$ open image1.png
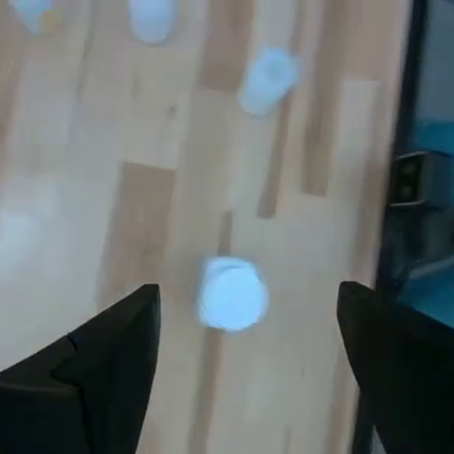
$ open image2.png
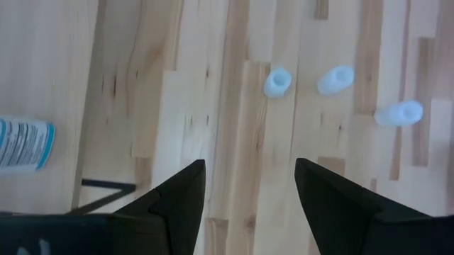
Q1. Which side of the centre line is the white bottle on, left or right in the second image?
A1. right

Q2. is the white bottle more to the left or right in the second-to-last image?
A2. left

